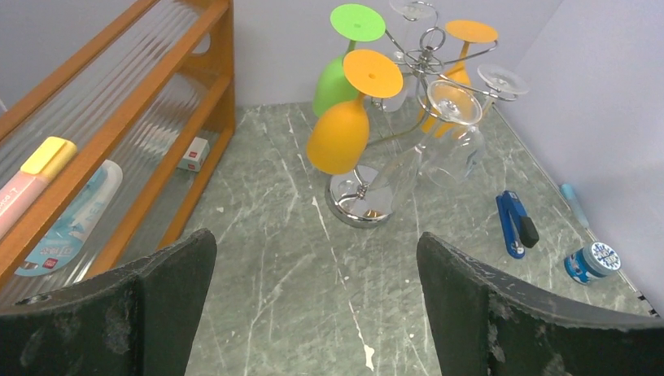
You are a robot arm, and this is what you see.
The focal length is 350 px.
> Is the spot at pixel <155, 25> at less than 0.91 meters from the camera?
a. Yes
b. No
a. Yes
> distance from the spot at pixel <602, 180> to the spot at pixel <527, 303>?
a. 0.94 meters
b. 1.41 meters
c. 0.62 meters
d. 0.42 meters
a. 0.94 meters
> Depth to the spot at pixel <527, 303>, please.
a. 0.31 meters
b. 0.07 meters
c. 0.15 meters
b. 0.07 meters
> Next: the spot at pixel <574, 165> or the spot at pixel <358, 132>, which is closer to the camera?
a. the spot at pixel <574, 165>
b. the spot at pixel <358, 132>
b. the spot at pixel <358, 132>
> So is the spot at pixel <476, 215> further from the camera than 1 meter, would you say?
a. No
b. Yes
a. No
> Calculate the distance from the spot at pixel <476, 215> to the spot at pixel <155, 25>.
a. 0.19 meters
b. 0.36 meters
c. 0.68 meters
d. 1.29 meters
c. 0.68 meters
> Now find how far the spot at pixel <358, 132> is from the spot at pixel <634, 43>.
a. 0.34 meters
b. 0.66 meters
b. 0.66 meters
